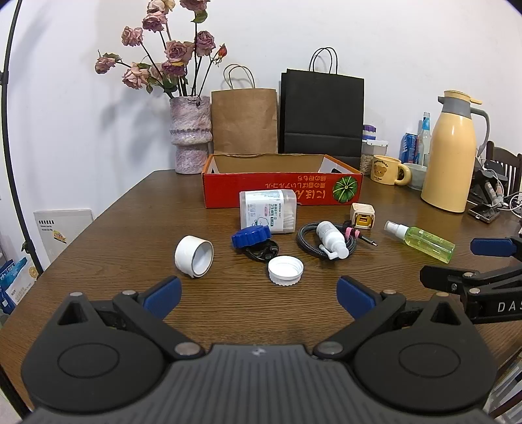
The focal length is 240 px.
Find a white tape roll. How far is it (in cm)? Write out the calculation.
Position in the image: (193, 256)
Edges: (187, 275), (199, 237)
Size in the image = sqrt((199 - 187)^2 + (275 - 237)^2) = 40 px
Physical size: about 4.6 cm
Depth = focal length * physical size / size in the image = 240 * 4.6 / 40 = 27.6 cm
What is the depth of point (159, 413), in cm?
3.4
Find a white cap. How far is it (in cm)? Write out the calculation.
Position in the image: (285, 270)
Edges: (268, 270), (303, 270)
Size in the image = 303 - 268 = 35 px
Physical size: about 4.1 cm
Depth = focal length * physical size / size in the image = 240 * 4.1 / 35 = 28.1 cm
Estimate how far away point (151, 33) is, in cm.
61.7
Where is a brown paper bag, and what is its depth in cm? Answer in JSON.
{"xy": [245, 121], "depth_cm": 72.4}
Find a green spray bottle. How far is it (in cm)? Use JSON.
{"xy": [421, 240], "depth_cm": 32.2}
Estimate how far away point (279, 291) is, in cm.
26.5
